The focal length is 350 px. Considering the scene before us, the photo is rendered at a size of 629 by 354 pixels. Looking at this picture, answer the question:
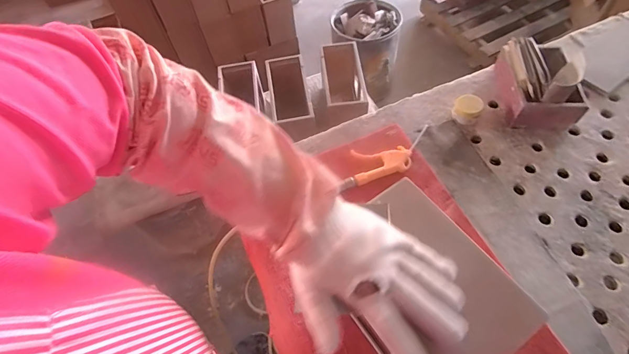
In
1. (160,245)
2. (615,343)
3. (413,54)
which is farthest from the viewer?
(413,54)

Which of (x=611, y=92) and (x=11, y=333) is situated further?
(x=611, y=92)

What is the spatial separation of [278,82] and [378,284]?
2.986 ft

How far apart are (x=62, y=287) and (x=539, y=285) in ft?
2.228

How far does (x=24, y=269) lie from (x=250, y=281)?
50.27 inches

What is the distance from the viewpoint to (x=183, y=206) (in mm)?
1189

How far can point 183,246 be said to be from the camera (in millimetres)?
1352

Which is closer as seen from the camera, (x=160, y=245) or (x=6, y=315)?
(x=6, y=315)

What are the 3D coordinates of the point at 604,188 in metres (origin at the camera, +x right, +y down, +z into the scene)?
(0.574, 0.023, 0.689)

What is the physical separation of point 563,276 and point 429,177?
0.283 m

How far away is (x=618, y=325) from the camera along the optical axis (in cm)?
56.5

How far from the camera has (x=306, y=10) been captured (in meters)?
2.396

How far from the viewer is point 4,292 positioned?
0.156m

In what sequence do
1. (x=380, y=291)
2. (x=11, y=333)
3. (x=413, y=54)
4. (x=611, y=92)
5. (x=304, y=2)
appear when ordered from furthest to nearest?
(x=304, y=2), (x=413, y=54), (x=611, y=92), (x=380, y=291), (x=11, y=333)

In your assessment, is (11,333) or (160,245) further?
(160,245)

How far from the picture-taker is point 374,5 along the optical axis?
1.596 meters

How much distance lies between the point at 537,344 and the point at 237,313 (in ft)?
3.504

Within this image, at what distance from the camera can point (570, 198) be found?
2.249ft

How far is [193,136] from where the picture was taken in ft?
0.970

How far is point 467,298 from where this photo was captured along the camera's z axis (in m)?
0.337

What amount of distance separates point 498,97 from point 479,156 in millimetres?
178

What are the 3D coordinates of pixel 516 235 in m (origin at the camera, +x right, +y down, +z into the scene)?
(0.377, 0.110, 0.650)

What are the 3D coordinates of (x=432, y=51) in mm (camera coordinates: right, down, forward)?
(646, -689, 1912)
